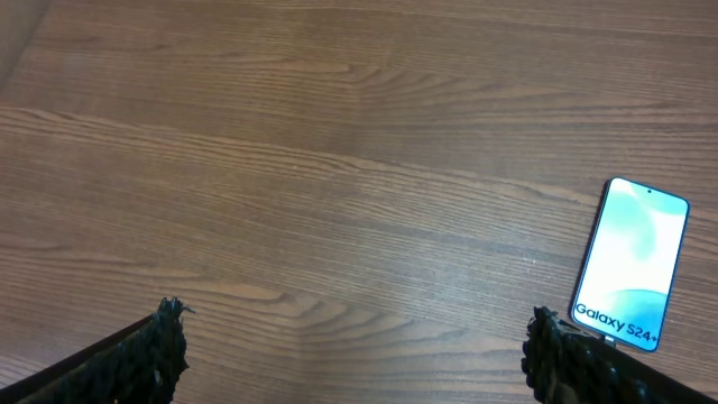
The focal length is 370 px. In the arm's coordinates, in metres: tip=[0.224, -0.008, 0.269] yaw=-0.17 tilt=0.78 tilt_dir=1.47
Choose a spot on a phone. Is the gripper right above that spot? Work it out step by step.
Phone: at (640, 230)
Going straight down, the gripper lands at: (377, 327)
Offset right in the picture ≈ 0.259 m
Offset up in the picture ≈ 0.090 m
Picture right, in the arm's axes = (cos(yaw), sin(yaw)) = (cos(-0.17), sin(-0.17)) = (0.986, -0.169)
Picture up, in the arm's axes = (-sin(yaw), cos(yaw)) = (0.169, 0.986)
Move = offset right * picture right + offset up * picture up = 0.259 * (0.986, -0.169) + 0.090 * (0.169, 0.986) = (0.271, 0.045) m
Goal = tip + move = (0.224, -0.008) + (0.271, 0.045) = (0.495, 0.037) m
Length of the move = sqrt(0.271^2 + 0.045^2) = 0.275 m
Lined up (within 0.02 m)? 0.275 >= 0.02, so no
